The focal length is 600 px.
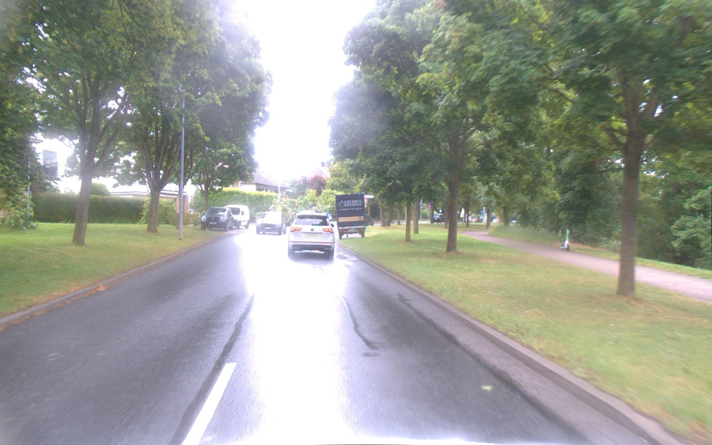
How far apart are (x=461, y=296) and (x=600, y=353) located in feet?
16.0

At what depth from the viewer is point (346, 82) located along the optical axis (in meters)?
21.2

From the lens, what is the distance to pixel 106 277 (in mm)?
13283

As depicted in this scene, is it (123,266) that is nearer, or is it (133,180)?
(123,266)

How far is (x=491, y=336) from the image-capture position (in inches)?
303

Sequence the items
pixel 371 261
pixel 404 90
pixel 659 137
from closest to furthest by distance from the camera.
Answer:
pixel 659 137
pixel 371 261
pixel 404 90

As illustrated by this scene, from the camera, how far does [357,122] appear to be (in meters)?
23.9

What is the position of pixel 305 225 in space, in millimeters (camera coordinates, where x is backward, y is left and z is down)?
(-22302, 2090, 236)

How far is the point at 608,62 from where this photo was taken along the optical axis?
838 centimetres

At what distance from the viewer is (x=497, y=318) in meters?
8.40

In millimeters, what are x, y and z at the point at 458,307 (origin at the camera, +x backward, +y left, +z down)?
(-9884, -1590, 1390)

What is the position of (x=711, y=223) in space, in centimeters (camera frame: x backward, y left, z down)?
(-2437, -1422, 16)

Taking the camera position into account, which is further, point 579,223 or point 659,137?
point 579,223

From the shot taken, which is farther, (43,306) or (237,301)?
(237,301)

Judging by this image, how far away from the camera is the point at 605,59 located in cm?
829

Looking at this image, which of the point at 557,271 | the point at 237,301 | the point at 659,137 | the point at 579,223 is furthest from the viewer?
the point at 579,223

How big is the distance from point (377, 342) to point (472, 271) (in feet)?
27.2

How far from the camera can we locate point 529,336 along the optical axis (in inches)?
287

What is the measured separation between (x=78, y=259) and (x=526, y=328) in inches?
516

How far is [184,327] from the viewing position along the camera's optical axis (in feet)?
27.6

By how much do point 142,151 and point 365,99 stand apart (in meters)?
16.5

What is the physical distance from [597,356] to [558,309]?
359cm

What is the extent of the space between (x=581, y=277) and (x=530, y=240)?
2436 centimetres
